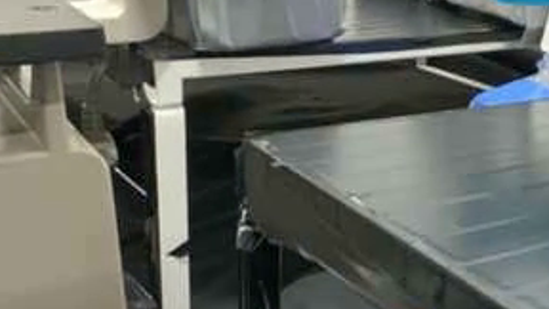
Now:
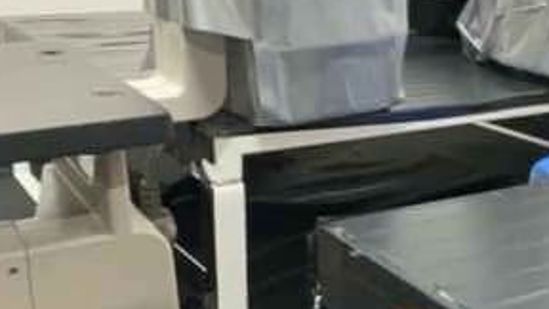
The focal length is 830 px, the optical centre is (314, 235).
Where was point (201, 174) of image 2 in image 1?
[141, 97]
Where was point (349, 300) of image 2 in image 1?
[275, 213]
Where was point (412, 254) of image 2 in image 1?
[333, 166]
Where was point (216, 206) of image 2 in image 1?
[156, 130]
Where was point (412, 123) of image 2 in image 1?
[354, 54]
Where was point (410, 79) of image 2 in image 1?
[360, 16]
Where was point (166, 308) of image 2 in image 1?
[104, 227]
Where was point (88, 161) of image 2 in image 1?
[26, 80]
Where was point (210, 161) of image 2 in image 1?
[150, 84]
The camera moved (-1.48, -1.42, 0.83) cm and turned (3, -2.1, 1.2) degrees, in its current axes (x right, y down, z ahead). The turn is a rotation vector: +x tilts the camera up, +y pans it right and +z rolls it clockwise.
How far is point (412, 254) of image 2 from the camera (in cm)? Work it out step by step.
In image 1: (333, 166)
Lens distortion: small
With the camera's turn undone = (333, 166) rotated by (-3, 2.1, -1.2) degrees = (362, 209)
Disparity in x = 362 - 412 = -50 px
Pixels from centre = 362 - 314 = 48 px
Depth = (focal length * move right - pixels from centre * move ahead) / disparity = (830 * (-1.48) - 48 * 0.83) / (-50) = (-1228.4 - 39.84) / (-50) = -1268.24 / (-50) = 25.4 cm
